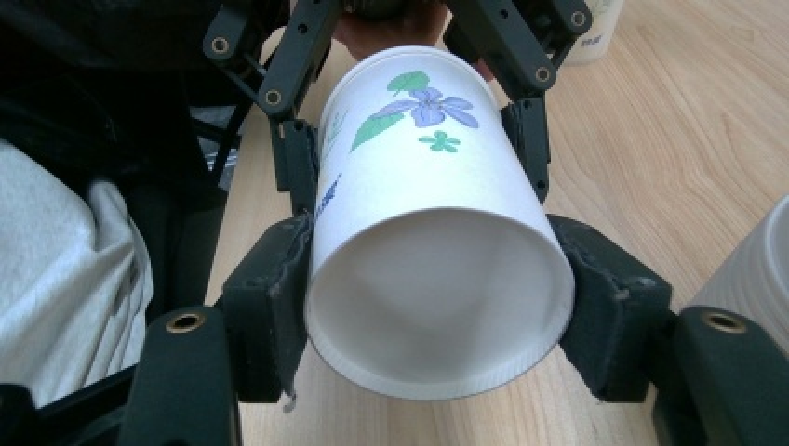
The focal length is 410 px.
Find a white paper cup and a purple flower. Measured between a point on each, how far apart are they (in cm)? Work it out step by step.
White paper cup: pixel (436, 311), depth: about 7.6 cm
Purple flower: pixel (430, 106), depth: about 8.8 cm
Offset across the image: about 4.2 cm
Depth offset = 8.8 - 7.6 = 1.2 cm
Straight-line distance = sqrt(offset across the image^2 + depth offset^2) = sqrt(4.2^2 + 1.2^2) = 4.4 cm
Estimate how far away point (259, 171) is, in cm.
32.5
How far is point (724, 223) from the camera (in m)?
0.218
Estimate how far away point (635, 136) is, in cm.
26.6
